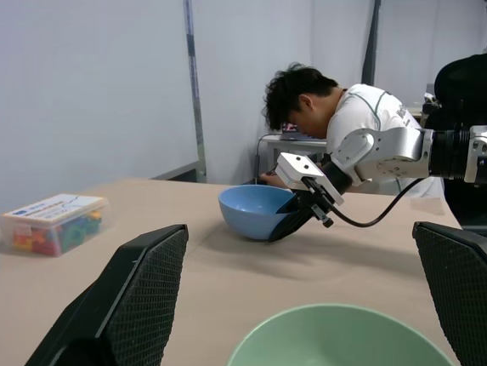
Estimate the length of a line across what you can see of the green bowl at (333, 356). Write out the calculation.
Real size ~ 14.2 cm
Edges: (231, 356), (444, 356)
Size in pixels = 444 - 231 = 213 px
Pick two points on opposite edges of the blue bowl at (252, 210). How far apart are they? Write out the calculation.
Real size ~ 9.9 cm
Edges: (219, 202), (283, 218)
Size in pixels = sqrt((283 - 219)**2 + (218 - 202)**2) = 66 px
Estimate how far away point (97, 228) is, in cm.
57.7
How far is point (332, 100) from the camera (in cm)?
99.4
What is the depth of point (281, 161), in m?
0.45
